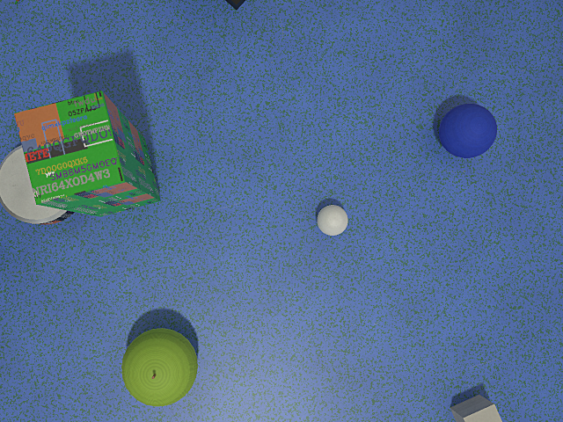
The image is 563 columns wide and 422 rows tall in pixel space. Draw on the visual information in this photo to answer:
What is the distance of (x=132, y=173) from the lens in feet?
1.448

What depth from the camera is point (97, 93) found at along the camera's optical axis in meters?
0.399

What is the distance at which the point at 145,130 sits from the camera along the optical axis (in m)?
0.589

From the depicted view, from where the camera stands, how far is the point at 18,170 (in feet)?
1.777

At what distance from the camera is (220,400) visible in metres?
0.579

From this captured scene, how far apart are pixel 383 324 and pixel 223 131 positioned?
10.72 inches

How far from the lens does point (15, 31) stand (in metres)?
0.584

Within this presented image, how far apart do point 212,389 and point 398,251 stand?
25.0 centimetres

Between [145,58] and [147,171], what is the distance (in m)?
0.142

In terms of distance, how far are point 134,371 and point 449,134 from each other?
0.392 meters

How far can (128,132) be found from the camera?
48.2 cm

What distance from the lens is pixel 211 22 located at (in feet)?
1.976

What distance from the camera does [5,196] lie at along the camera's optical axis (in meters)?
0.539

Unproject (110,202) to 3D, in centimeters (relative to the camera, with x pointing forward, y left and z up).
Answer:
(48.9, 15.6, 0.8)

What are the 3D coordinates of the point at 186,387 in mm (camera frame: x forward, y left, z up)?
(525, 92, -171)

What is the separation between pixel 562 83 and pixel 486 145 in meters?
0.141

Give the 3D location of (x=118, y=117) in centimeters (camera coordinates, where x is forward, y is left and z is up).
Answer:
(44.4, 13.5, 7.8)
